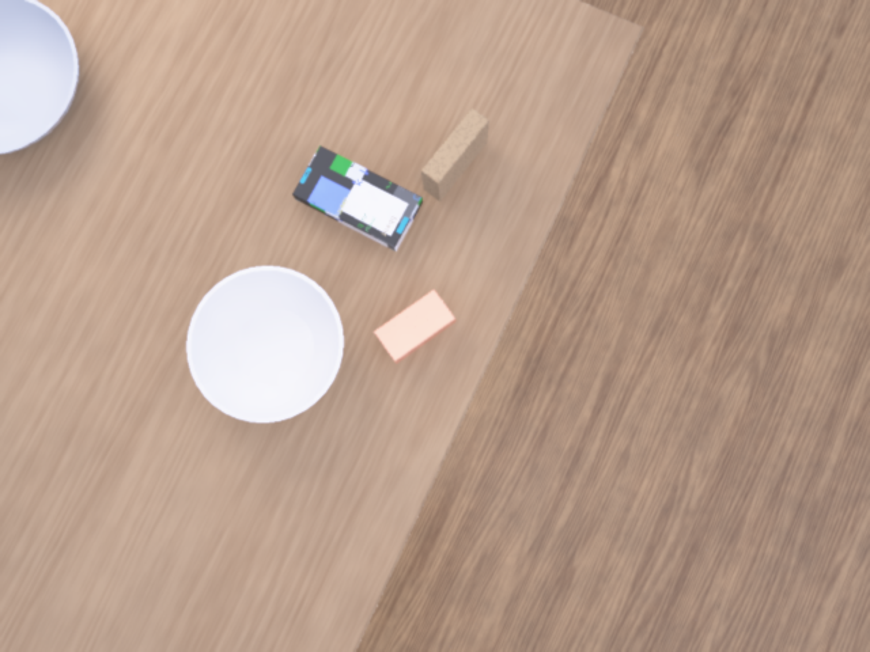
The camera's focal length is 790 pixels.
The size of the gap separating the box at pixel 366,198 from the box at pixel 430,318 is 46 millimeters.
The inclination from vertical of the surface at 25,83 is 90°.
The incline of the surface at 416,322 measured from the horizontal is 0°.
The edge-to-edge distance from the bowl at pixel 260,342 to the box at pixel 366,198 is 59 millimeters.
